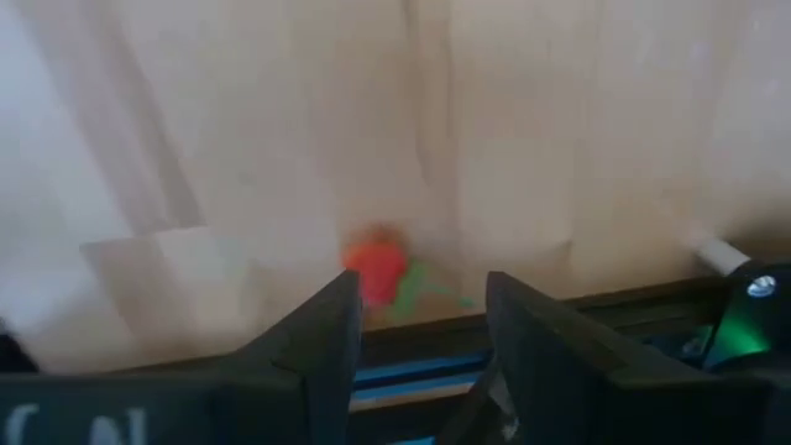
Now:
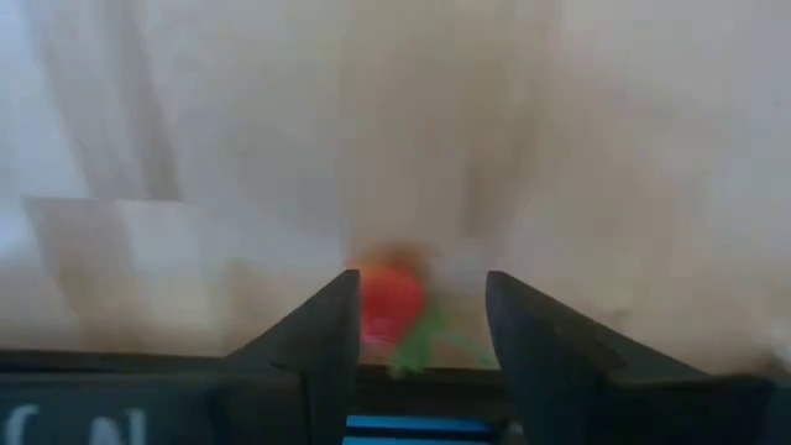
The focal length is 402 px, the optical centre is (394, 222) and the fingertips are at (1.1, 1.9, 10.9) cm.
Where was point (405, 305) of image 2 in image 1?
[395, 272]
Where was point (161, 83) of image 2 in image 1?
[171, 124]
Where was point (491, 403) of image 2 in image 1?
[477, 340]
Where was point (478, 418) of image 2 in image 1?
[468, 354]
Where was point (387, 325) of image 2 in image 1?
[382, 290]
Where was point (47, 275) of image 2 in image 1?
[111, 307]
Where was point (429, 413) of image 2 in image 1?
[429, 356]
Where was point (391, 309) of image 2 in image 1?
[383, 277]
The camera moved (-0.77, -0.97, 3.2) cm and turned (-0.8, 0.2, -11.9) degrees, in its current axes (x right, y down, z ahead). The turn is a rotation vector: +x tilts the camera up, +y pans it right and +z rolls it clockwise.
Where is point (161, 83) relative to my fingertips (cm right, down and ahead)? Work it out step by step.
Match in image 1: (171, 124)
Lens distortion: small
Without the rotation = (171, 124) rotated by (0.8, -0.2, 11.9) degrees = (194, 74)
Disparity in x = 194 − 161 = 33 px
Pixels from centre = 194 − 394 = -200 px
Depth = (focal length × move right − pixels from centre × move ahead) / disparity = (402 × (-0.77) − (-200) × 3.2) / 33 = (-309.54 − (-640)) / 33 = 330.46 / 33 = 10.0 cm
Right of the camera = (x − centre x) × depth / focal length = (161 − 394) × 10.0 / 402 = -5.8 cm
Down from the camera = (y − centre y) × depth / focal length = (83 − 222) × 10.0 / 402 = -3.5 cm
Offset = (right, down, depth) − fingertips = (-5.8, -3.5, 10.0) − (1.1, 1.9, 10.9) = (-6.9, -5.4, -0.9) cm
If I closed now, would that point be between the fingertips? no
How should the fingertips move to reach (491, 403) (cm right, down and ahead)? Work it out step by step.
Match in image 1: (477, 340)
Lens distortion: small
Without the rotation = (477, 340) rotated by (0.8, -0.2, 11.9) degrees = (450, 348)
Disparity in y = 348 − 403 = -55 px
Pixels from centre = 348 − 222 = 126 px
Depth = (focal length × move down − pixels from centre × move ahead) / disparity = (402 × (-0.97) − 126 × 3.2) / (-55) = (-389.94 − 403.2) / (-55) = -793.14 / (-55) = 14.4 cm
Right of the camera = (x − centre x) × depth / focal length = (491 − 394) × 14.4 / 402 = 3.5 cm
Down from the camera = (y − centre y) × depth / focal length = (403 − 222) × 14.4 / 402 = 6.5 cm
Offset = (right, down, depth) − fingertips = (3.5, 6.5, 14.4) − (1.1, 1.9, 10.9) = (2.4, 4.6, 3.5) cm
If I closed now, would that point be between the fingertips? no
